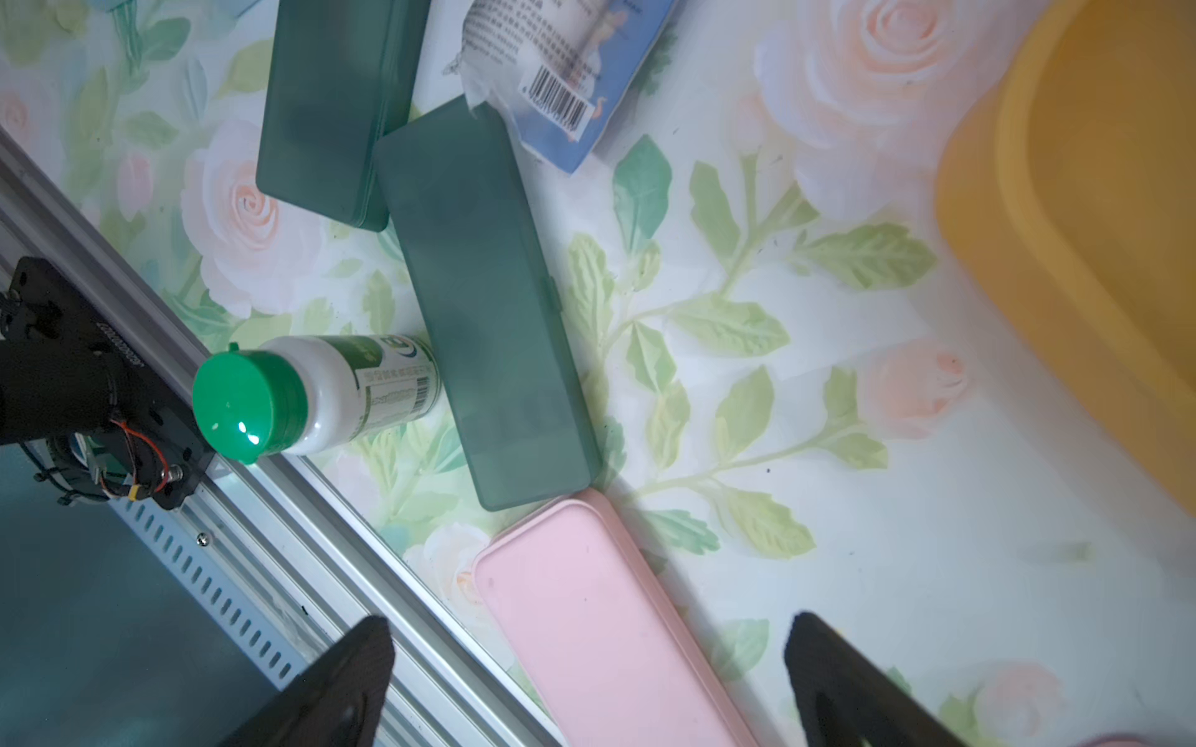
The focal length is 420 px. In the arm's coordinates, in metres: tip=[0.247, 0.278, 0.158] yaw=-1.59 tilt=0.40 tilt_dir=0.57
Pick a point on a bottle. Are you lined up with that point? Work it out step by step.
Bottle: at (296, 395)
Where the gripper would land: (648, 449)
Offset right in the image ≈ -0.133 m
Offset up in the image ≈ 0.036 m
Image right, in the arm's axes = (cos(yaw), sin(yaw)) = (cos(-1.59), sin(-1.59)) = (-0.019, -1.000)
Image up, in the arm's axes = (-sin(yaw), cos(yaw)) = (1.000, -0.019)
Move = offset right × image right + offset up × image up = -0.133 × (-0.019, -1.000) + 0.036 × (1.000, -0.019) = (0.039, 0.132) m
New position = tip + move = (0.247, 0.278) + (0.039, 0.132) = (0.286, 0.410) m
Distance to move = √(0.039² + 0.132²) = 0.138 m
Lined up (within 0.02 m)? 0.138 ≥ 0.02, so no
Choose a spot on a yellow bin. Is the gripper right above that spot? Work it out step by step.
Yellow bin: at (1065, 200)
Where the gripper would land: (648, 449)
Offset right in the image ≈ 0.174 m
Offset up in the image ≈ 0.116 m
Image right, in the arm's axes = (cos(yaw), sin(yaw)) = (cos(-1.59), sin(-1.59)) = (-0.019, -1.000)
Image up, in the arm's axes = (-sin(yaw), cos(yaw)) = (1.000, -0.019)
Move = offset right × image right + offset up × image up = 0.174 × (-0.019, -1.000) + 0.116 × (1.000, -0.019) = (0.113, -0.176) m
New position = tip + move = (0.247, 0.278) + (0.113, -0.176) = (0.360, 0.102) m
Distance to move = √(0.113² + (-0.176)²) = 0.209 m
Lined up (within 0.02 m)? 0.209 ≥ 0.02, so no
